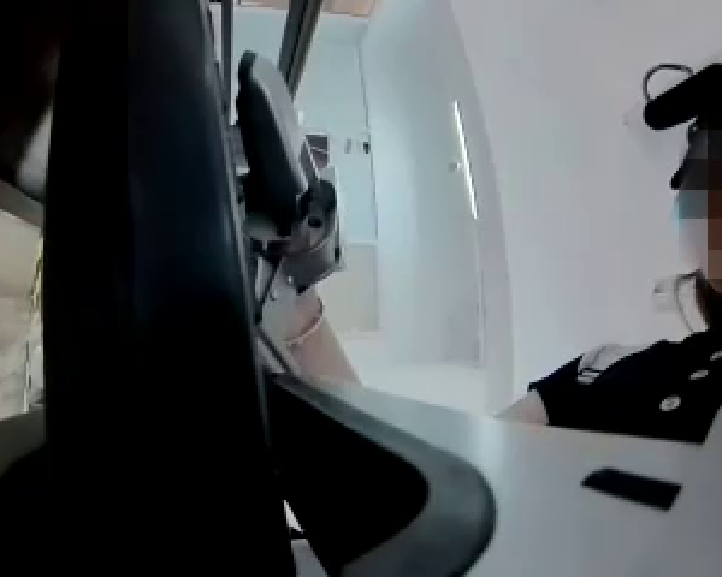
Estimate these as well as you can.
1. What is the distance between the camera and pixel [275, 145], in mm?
That's 179mm.
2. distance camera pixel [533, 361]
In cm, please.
209.0cm from the camera.
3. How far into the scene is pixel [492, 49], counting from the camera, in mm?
The camera is 2141mm from pixel [492, 49].
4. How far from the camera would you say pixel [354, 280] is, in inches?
Estimated at 156.5in.
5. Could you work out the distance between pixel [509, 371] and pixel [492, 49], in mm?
About 1935mm, straight-line.
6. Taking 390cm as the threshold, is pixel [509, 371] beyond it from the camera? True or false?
false
